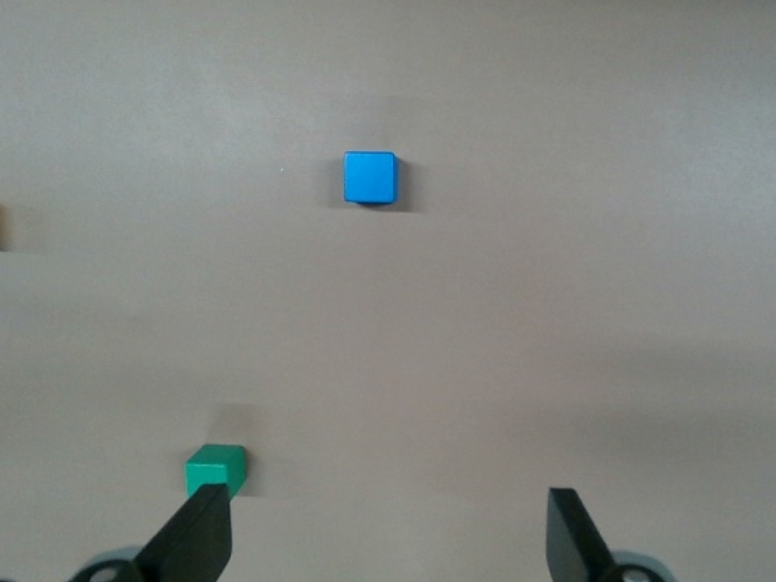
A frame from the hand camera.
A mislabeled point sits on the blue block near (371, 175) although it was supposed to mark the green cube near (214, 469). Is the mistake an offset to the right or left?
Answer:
right
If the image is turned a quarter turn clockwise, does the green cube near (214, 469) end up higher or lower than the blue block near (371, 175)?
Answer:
higher
